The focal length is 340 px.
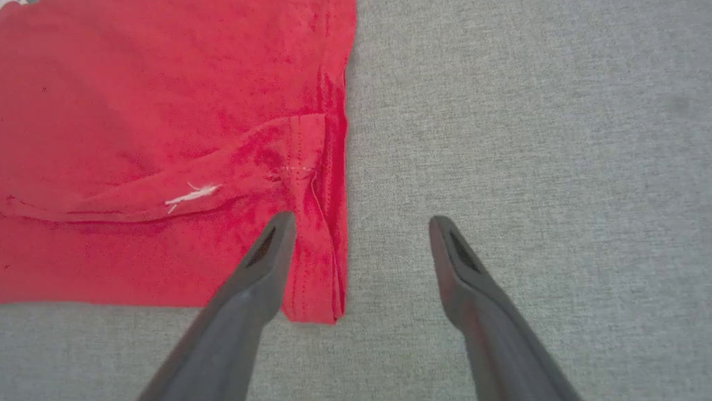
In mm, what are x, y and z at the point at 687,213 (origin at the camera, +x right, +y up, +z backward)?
(144, -6, -145)

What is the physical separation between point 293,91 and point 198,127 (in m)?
0.059

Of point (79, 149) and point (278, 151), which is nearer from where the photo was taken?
point (278, 151)

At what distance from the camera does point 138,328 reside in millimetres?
179

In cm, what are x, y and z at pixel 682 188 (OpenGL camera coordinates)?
(14.3, 0.5, -14.7)

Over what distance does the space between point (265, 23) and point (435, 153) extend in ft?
0.427

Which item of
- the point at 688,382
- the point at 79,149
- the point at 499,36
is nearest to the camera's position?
the point at 688,382

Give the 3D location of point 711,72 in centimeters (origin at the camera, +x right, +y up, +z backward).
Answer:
(16.9, 6.1, -15.5)

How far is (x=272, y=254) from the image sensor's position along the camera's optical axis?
3.36 inches

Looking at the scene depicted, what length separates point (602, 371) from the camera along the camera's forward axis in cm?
14.0

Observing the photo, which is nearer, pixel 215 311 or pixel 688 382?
pixel 215 311

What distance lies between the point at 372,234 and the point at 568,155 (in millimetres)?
97

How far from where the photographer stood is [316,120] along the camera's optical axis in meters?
0.170

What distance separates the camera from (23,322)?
194 millimetres

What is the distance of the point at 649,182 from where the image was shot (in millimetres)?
149

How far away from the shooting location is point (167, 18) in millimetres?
216

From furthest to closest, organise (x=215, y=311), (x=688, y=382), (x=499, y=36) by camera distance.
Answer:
1. (x=499, y=36)
2. (x=688, y=382)
3. (x=215, y=311)

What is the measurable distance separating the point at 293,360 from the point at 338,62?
0.153 meters

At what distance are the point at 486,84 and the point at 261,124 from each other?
0.118m

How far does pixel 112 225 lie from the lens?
188mm

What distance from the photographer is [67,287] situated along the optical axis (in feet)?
0.619

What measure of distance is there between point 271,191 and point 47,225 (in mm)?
149

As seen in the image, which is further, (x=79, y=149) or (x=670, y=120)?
(x=79, y=149)
